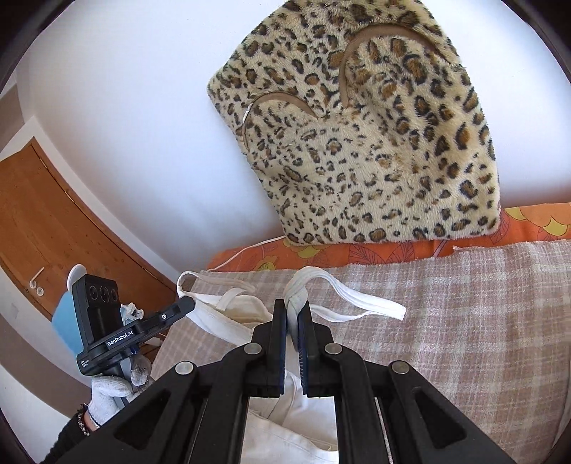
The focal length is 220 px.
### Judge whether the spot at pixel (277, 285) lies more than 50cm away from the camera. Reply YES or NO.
NO

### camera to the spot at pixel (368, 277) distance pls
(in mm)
Roughly 264mm.

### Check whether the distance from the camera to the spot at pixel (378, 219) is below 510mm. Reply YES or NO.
YES

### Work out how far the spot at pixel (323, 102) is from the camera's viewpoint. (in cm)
23.3cm or so.

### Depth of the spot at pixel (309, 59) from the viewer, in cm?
The camera is 19.6cm from the spot at pixel (309, 59).

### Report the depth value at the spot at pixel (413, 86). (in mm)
Roughly 156mm.

